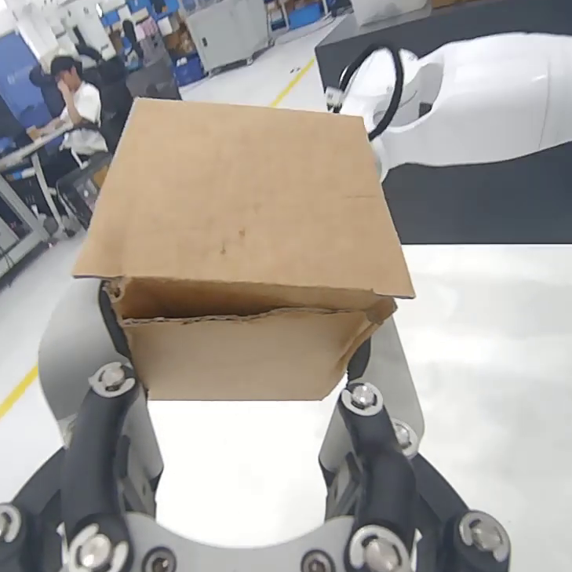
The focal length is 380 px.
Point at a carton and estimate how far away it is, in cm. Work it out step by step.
Pixel: (242, 238)
Endpoints: (84, 244), (406, 265)
Apparent size = sqrt((406 - 84)**2 + (265 - 244)**2) = 323 px
Real size ~ 8.3 cm
Depth = focal length * real size / apparent size = 380 * 8.3 / 323 = 9.8 cm
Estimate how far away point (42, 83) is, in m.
3.553
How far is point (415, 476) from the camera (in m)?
0.075
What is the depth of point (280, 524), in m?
0.420
